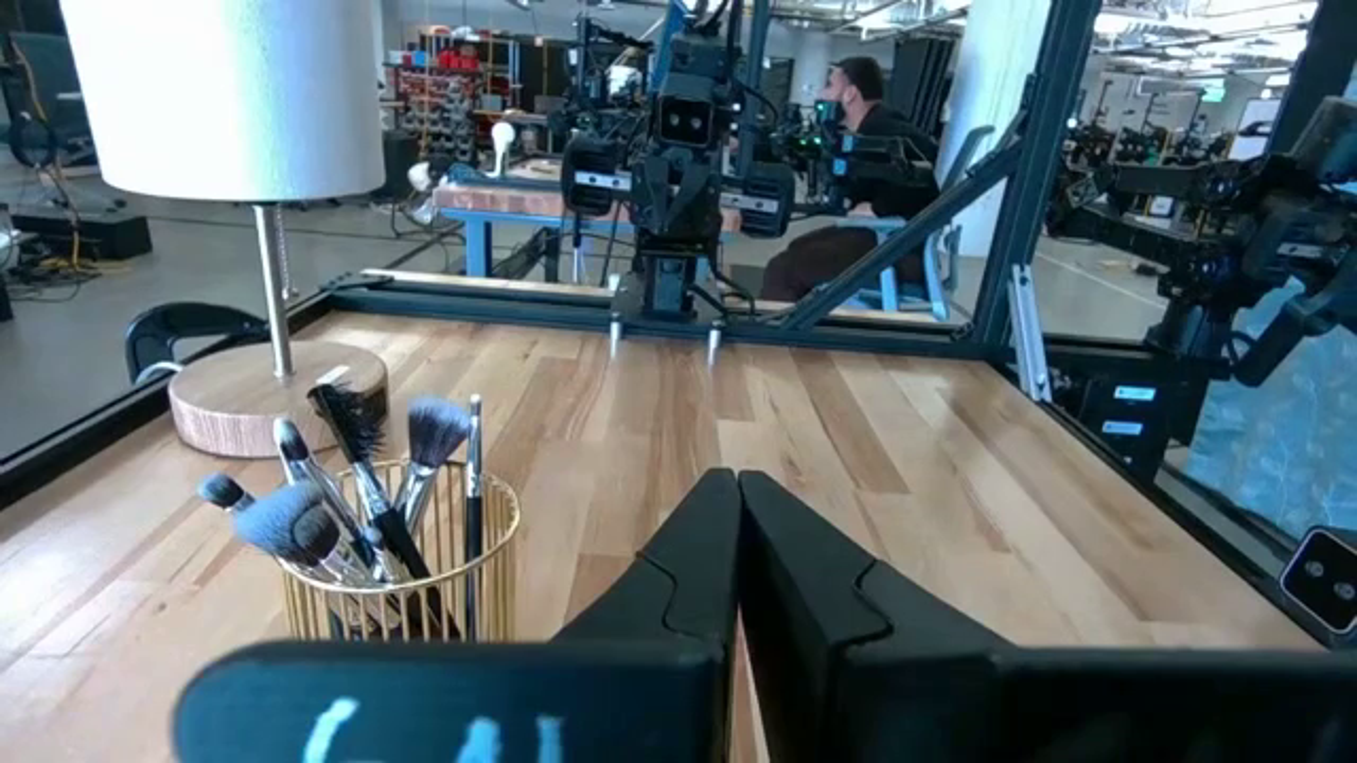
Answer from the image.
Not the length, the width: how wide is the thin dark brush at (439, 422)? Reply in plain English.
About 2.1 cm, judging by the image.
